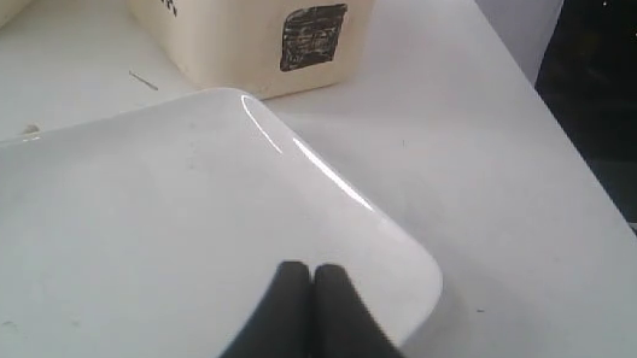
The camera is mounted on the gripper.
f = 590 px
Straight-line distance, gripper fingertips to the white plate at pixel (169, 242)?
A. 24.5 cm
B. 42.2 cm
A. 24.5 cm
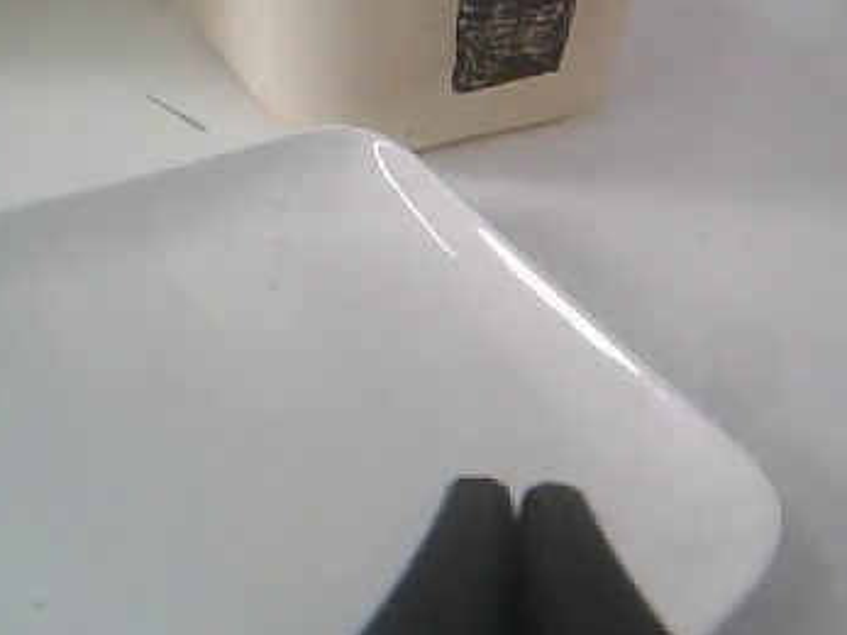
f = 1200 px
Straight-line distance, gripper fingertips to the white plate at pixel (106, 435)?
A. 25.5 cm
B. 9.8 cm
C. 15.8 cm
A. 25.5 cm
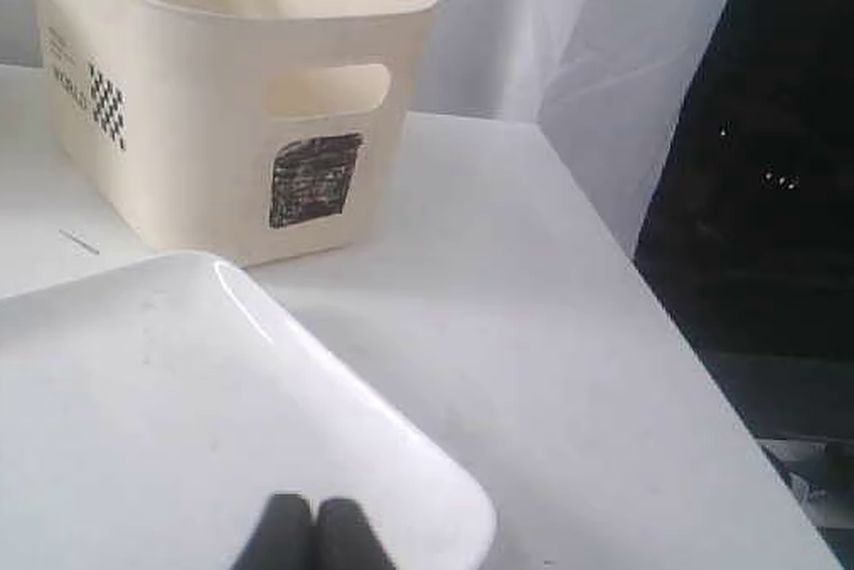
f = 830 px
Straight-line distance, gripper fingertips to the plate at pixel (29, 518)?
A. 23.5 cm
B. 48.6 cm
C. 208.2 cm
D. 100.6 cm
A. 23.5 cm
